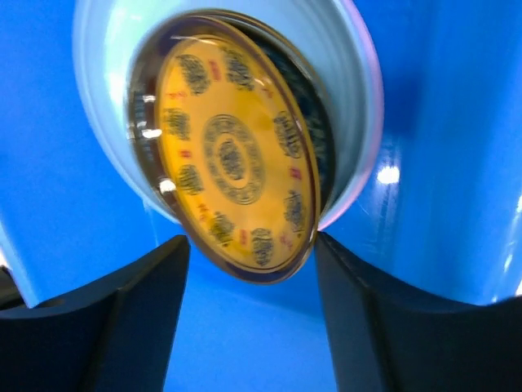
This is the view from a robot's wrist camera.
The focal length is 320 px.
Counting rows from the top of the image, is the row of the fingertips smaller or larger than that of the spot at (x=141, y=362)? smaller
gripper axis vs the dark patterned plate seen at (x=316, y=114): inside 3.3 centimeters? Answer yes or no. no
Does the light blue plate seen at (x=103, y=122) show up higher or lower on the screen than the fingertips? higher
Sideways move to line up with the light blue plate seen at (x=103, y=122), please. left 11.4 centimeters
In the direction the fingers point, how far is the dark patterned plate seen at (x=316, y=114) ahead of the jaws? 5.3 centimeters
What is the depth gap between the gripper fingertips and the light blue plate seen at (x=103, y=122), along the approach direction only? 11.7 centimeters
